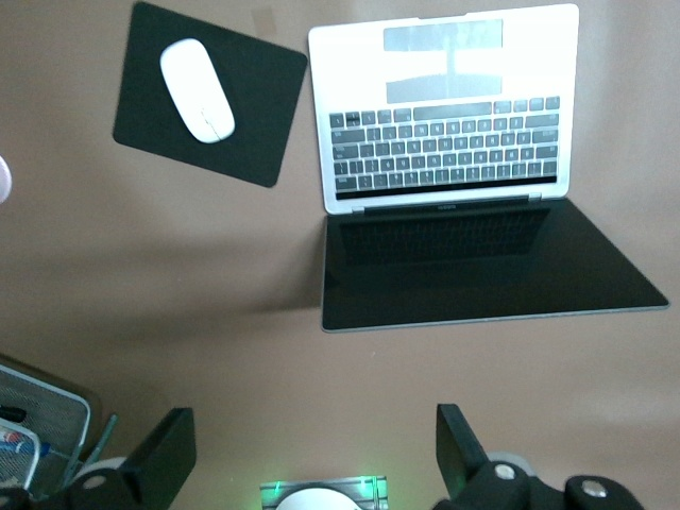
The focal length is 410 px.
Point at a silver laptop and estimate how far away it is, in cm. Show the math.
Location: (444, 111)
Opposite edges: (317, 123), (573, 99)
Span in pixels = sqrt((573 - 317)^2 + (123 - 99)^2) = 257 px
True span ≈ 30.2 cm
Distance from the camera = focal length * true span / span in pixels = 410 * 30.2 / 257 = 48.2 cm
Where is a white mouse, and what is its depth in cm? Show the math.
Location: (187, 69)
Opposite edges: (173, 101), (219, 82)
Span in pixels = sqrt((219 - 173)^2 + (101 - 82)^2) = 50 px
True span ≈ 5.7 cm
Distance from the camera = focal length * true span / span in pixels = 410 * 5.7 / 50 = 46.7 cm
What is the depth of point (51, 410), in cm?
55.9
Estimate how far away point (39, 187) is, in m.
0.519
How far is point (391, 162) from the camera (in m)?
0.500
